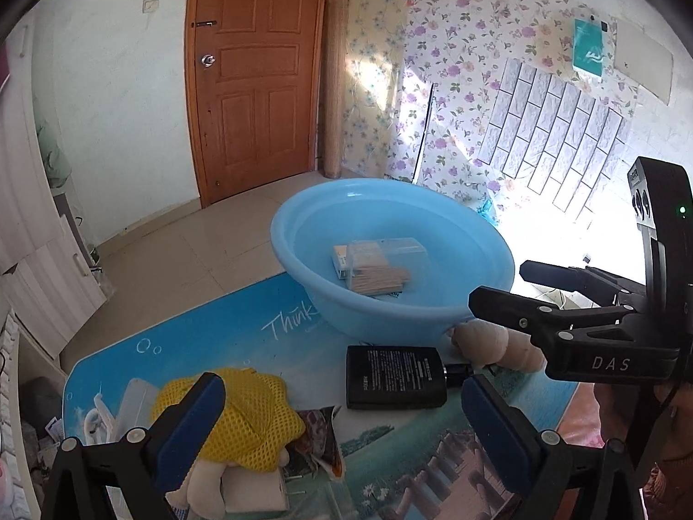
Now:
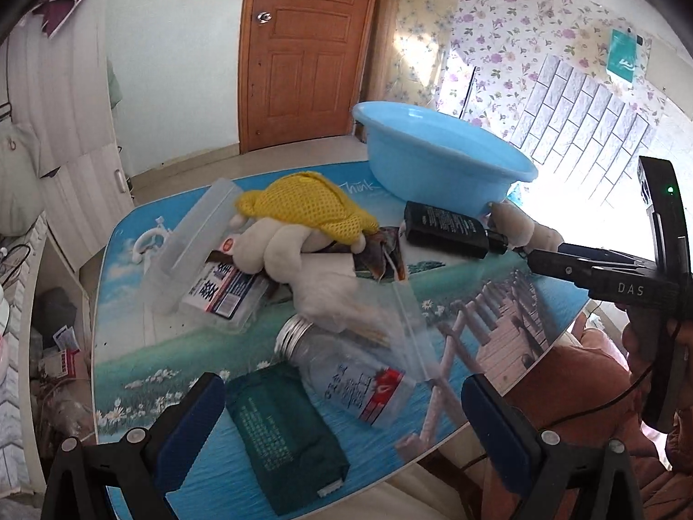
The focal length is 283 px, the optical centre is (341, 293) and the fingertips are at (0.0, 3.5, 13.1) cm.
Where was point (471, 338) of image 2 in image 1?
[417, 516]
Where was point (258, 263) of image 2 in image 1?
[185, 504]
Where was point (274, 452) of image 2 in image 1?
out of view
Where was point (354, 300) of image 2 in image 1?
out of view
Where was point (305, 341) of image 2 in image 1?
out of view
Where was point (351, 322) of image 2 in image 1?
out of view
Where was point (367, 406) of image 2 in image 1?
out of view
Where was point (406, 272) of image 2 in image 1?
[342, 463]
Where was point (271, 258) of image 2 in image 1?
[194, 506]
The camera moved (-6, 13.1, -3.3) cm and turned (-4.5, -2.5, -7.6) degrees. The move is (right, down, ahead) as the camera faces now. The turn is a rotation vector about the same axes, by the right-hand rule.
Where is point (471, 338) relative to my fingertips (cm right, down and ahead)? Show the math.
Same point in image 1: (417, 516)
Lens distortion: too large to triangulate
Estimated depth ≈ 20.7 cm
Right of the camera ≈ 10.3 cm
Down from the camera ≈ 3.5 cm
Offset = (right, down, depth) - fingertips = (10.3, 3.5, 20.7) - (0.0, 3.5, 13.1) = (10.3, 0.0, 7.6) cm
Between the fingers? no
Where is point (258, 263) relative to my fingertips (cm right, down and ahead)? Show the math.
Same point in image 1: (185, 504)
Lens distortion: too large to triangulate
Estimated depth ≈ 17.2 cm
Right of the camera ≈ -5.3 cm
Down from the camera ≈ -1.9 cm
Offset = (right, down, depth) - fingertips = (-5.3, -1.9, 17.2) - (0.0, 3.5, 13.1) = (-5.3, -5.4, 4.1) cm
Between the fingers? no
